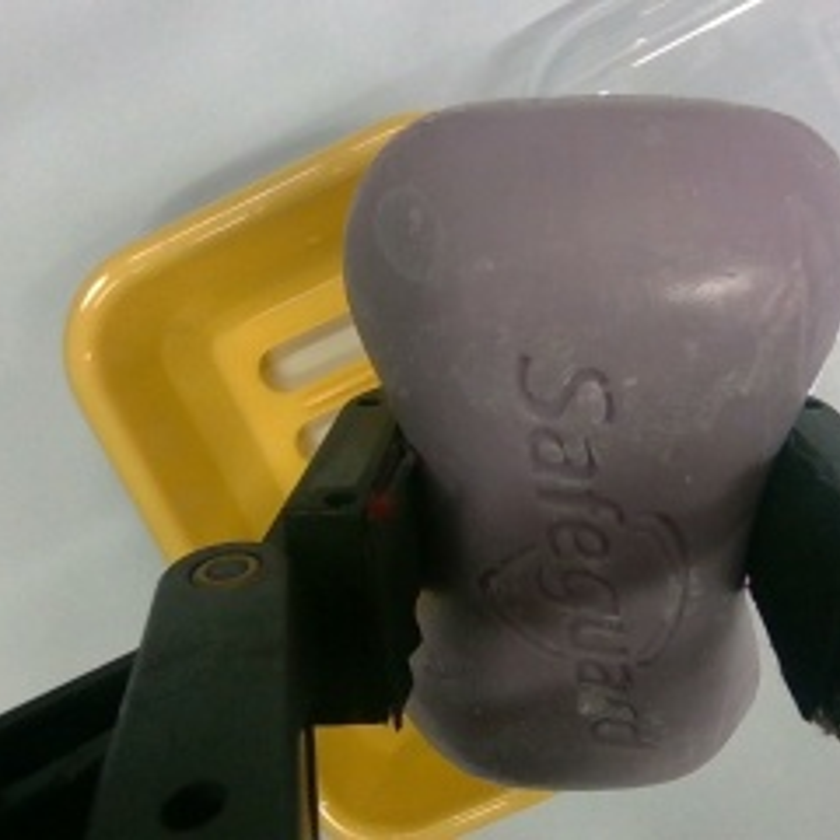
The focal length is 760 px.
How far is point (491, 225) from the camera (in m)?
0.073
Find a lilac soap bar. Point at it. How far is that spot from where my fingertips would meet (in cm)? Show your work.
Where the fingertips would meet: at (580, 463), depth ≈ 11.2 cm
Lilac soap bar: at (600, 243), depth ≈ 7.1 cm
Forward = object depth − fingertip depth = 7.1 − 11.2 = -4.1 cm
Right of the fingertips ≈ -0.2 cm
Down from the fingertips ≈ -2.3 cm
Straight-line distance = √(forward² + right² + down²) = √((-4.1)² + (-0.2)² + (-2.3)²) = 4.7 cm
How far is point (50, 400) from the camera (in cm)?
16.8
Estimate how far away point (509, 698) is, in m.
0.091
